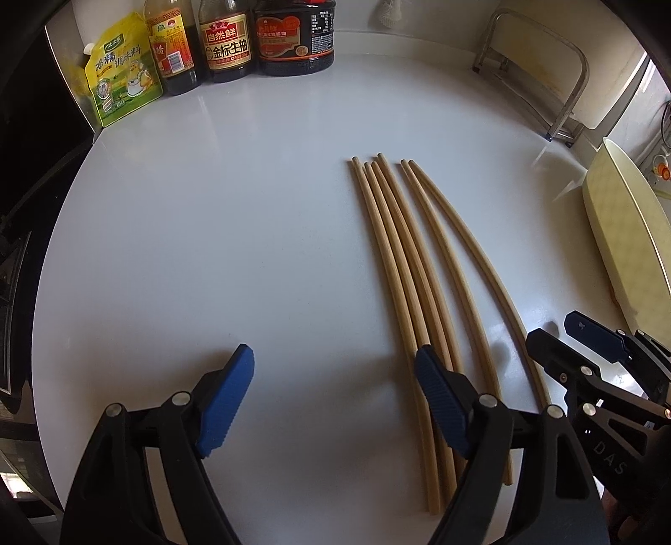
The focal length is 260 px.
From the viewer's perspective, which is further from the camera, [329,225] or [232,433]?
[329,225]

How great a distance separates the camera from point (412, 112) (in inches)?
8.43

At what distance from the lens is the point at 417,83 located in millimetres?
249

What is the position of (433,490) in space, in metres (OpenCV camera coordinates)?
(0.053, 0.112, 0.095)

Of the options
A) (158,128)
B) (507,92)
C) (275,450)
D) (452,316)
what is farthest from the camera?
(507,92)

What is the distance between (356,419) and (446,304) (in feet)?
0.26

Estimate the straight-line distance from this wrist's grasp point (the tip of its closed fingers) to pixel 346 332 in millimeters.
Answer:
10

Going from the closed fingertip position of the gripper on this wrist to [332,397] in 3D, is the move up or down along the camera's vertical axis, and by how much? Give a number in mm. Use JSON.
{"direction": "down", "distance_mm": 23}

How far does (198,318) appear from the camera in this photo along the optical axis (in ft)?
0.43

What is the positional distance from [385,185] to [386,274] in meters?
0.07

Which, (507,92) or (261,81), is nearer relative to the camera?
(261,81)

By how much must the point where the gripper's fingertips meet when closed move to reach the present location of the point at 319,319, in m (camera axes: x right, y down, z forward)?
(-0.008, -0.014, 0.003)

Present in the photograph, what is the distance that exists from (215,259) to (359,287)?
0.09 meters

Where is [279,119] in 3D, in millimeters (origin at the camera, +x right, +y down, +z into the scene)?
(-51, -148, 200)

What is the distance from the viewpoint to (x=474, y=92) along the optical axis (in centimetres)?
26.1

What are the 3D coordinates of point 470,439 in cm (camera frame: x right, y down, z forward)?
(4.2, 4.9, 6.0)

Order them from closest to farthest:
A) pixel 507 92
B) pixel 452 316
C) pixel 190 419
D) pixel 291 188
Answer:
pixel 190 419 < pixel 452 316 < pixel 291 188 < pixel 507 92

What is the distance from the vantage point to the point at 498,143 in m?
0.21

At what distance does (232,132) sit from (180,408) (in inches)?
8.74

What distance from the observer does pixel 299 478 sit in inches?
3.98

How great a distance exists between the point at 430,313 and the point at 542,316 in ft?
0.32

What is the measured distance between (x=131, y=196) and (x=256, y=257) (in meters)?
0.15

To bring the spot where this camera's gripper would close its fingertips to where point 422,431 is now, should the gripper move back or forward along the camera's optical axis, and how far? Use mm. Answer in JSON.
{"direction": "back", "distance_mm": 21}

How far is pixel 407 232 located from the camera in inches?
5.89

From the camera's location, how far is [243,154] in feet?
0.59

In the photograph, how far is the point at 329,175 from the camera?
17.2 cm

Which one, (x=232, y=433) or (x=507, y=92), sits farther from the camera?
(x=507, y=92)
